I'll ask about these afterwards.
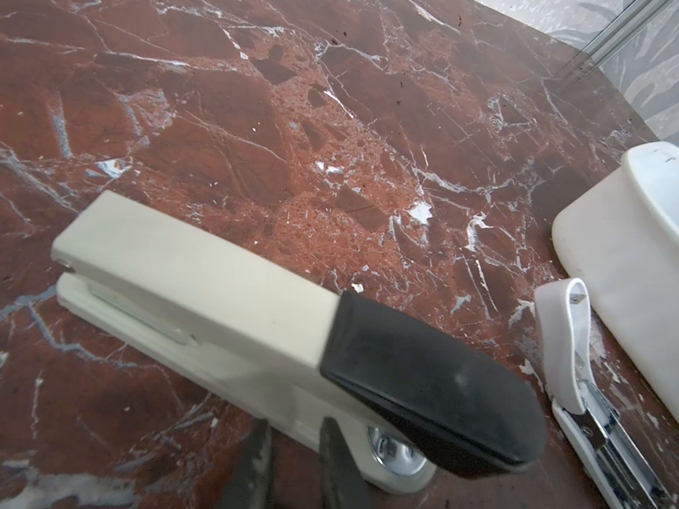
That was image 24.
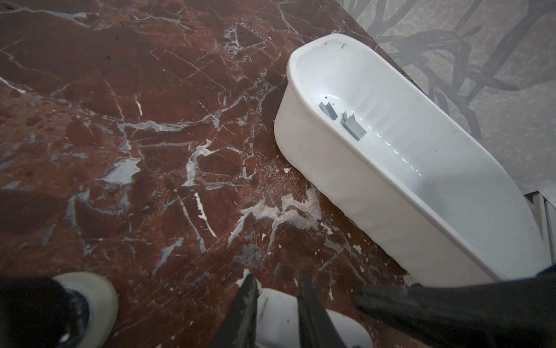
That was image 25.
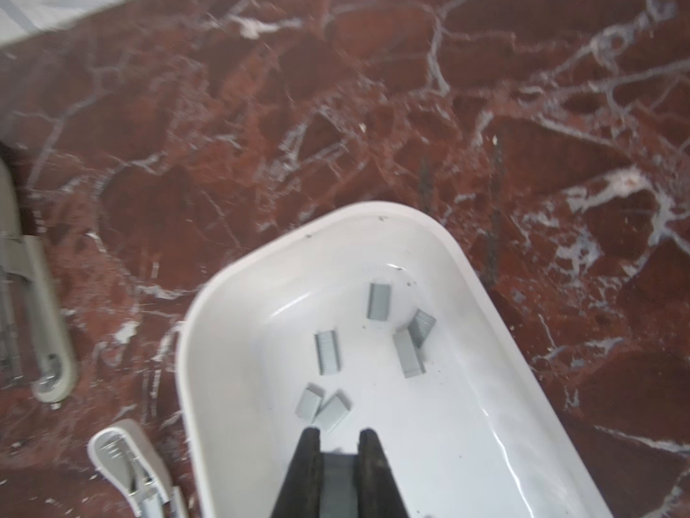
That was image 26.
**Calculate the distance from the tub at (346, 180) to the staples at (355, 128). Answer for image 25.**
Close to 11.8 cm.

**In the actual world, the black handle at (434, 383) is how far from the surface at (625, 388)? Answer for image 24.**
21.2 cm or so.

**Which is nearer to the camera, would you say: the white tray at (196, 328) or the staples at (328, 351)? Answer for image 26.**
The closer one is the white tray.

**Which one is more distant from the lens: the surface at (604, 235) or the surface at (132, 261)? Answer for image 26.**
The surface at (132, 261) is further.

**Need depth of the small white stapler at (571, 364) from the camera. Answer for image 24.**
Estimated at 17.7 cm.

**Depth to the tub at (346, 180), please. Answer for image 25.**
Estimated at 14.2 cm.

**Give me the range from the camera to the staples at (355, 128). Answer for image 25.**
The staples at (355, 128) sit about 23.6 cm away.

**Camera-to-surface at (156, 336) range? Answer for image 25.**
Roughly 9.6 cm from the viewpoint.

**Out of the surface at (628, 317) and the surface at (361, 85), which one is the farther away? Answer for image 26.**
The farther one is the surface at (361, 85).

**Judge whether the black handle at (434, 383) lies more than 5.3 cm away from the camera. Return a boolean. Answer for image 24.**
True

